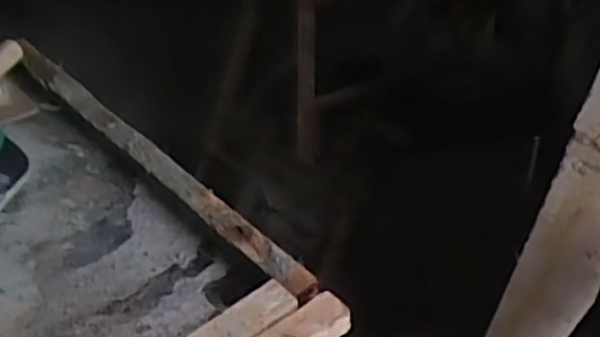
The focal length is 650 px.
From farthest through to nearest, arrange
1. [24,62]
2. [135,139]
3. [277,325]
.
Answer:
[24,62] > [135,139] > [277,325]

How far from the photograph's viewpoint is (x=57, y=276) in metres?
0.90

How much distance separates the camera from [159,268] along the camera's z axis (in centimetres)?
91.8

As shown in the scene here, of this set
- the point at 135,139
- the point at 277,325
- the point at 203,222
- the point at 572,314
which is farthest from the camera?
the point at 572,314

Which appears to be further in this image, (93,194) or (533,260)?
(533,260)

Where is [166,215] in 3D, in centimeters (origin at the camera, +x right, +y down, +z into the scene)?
(-20.0, 7.1, 97.8)

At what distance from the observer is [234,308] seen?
0.81 metres

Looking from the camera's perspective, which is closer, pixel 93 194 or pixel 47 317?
pixel 47 317

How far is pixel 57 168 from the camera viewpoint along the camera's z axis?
1.06m

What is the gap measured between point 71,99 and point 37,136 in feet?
0.31

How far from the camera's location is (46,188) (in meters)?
1.03

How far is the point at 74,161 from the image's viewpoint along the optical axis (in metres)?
1.08

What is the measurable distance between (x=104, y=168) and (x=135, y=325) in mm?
307

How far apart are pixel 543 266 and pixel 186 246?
0.80 metres

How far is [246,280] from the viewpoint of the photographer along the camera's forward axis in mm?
878

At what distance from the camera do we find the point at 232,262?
0.91m

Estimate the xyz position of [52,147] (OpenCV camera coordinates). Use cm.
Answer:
(-41.6, -3.5, 109.8)

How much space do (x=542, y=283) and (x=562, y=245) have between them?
10.4 cm

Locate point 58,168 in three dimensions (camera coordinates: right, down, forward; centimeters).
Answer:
(-39.3, -0.1, 106.5)

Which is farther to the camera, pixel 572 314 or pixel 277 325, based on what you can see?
pixel 572 314

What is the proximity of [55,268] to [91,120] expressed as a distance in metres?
0.30

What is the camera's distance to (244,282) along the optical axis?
2.886 ft

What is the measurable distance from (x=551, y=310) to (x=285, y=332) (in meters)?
0.81
